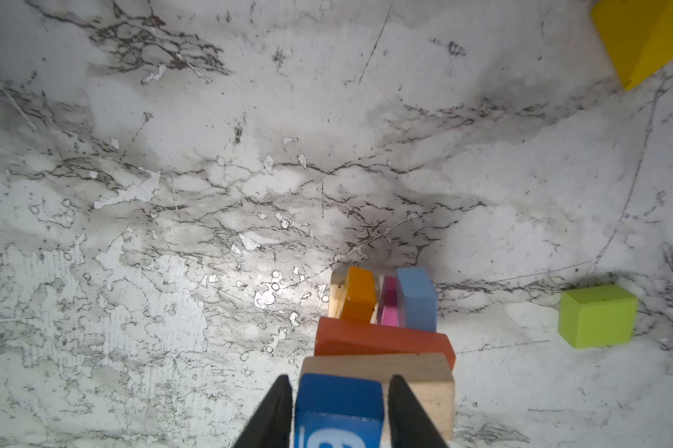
[request] What's the approach-axis offset to the red-orange bar seen at [384, 339] from the fingertips (millimetres)?
[reply] 26 mm
[request] If the jaws kept going straight ahead, would they pass within 20 mm of the bare wood bar seen at [423, 382]?
[reply] no
[request] how much to nudge the hand left or right for the lime green cube seen at [595, 316]
Report lengths in millimetres.
[reply] right by 145 mm
[request] I need the offset from my fingertips to the blue numbered cube seen at [338, 424] along my own left/right, up/down and forward/back axes. Report lengths in millimetres.
[reply] right by 0 mm / down by 4 mm / back by 7 mm
[request] Can you see if the red-orange bar seen at [384, 339] is left of the fingertips?
[reply] no
